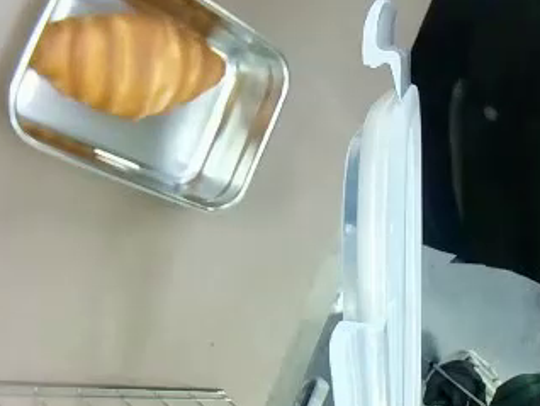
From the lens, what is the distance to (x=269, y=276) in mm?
557

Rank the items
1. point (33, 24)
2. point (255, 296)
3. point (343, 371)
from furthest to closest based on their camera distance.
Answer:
1. point (255, 296)
2. point (33, 24)
3. point (343, 371)

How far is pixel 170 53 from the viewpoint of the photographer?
0.395 m

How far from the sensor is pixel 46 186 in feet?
1.330

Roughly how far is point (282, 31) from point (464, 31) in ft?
0.746

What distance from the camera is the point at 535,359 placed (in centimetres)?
335.5

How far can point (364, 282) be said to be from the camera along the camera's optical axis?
0.132 meters

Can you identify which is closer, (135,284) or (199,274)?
(135,284)

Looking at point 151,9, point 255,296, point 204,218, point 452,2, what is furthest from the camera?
point 452,2

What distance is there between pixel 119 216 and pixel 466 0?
16.77 inches

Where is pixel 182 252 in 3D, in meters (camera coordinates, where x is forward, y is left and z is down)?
(0.491, 0.070, 0.039)

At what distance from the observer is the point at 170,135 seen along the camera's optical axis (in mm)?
459

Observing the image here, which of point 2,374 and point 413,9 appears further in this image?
point 413,9

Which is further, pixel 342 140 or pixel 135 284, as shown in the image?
pixel 342 140

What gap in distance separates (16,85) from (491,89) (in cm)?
44.8

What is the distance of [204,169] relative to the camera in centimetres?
47.6

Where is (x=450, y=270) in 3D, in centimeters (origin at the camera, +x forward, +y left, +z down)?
(245.5, -74.4, 27.3)

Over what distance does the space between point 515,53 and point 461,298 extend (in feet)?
7.158

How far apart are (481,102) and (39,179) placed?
16.85 inches

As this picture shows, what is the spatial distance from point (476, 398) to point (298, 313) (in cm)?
173.7

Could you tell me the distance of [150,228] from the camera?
467 millimetres

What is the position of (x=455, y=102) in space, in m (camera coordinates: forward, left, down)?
(0.627, -0.194, -0.109)

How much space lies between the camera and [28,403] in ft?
1.398
